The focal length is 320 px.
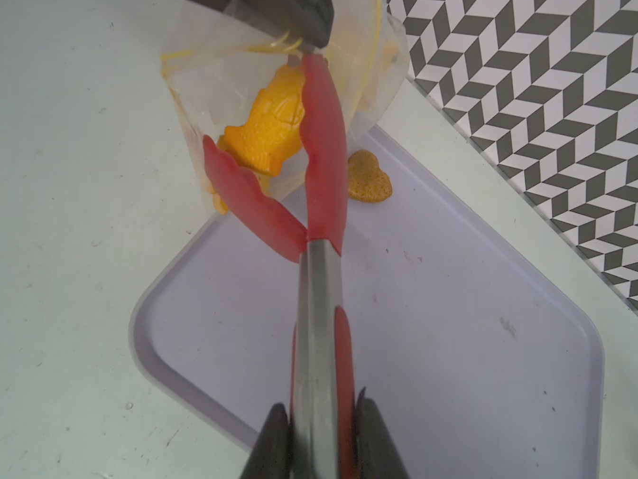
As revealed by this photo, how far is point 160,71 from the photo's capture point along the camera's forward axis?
25.5cm

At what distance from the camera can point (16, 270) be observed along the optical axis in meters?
0.171

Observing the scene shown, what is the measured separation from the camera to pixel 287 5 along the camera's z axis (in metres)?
0.097

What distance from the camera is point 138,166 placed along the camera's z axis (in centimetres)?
22.2

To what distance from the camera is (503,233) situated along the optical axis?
40.3 centimetres

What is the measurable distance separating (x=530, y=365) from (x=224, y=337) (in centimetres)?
30.7

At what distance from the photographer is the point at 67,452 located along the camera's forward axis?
15.8cm

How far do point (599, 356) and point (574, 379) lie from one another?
0.146 feet

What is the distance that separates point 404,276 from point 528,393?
162 millimetres

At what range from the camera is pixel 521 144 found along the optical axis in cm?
40.9

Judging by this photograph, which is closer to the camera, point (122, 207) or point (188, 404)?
point (188, 404)

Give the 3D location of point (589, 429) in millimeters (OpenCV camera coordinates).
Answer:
(258, 171, 329)

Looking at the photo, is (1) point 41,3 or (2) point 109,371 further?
(1) point 41,3

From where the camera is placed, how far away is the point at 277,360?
22.4cm

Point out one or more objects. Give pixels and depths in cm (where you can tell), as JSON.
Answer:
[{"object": "lilac tray", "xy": [466, 363], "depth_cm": 30.7}, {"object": "clear bag", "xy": [214, 81]}, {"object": "orange fish cookie", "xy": [269, 131]}]

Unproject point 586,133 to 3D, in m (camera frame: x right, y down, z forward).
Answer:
(0.291, -0.109, 0.373)

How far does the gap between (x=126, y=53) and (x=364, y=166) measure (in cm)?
22.4

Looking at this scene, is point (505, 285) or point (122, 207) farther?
point (505, 285)
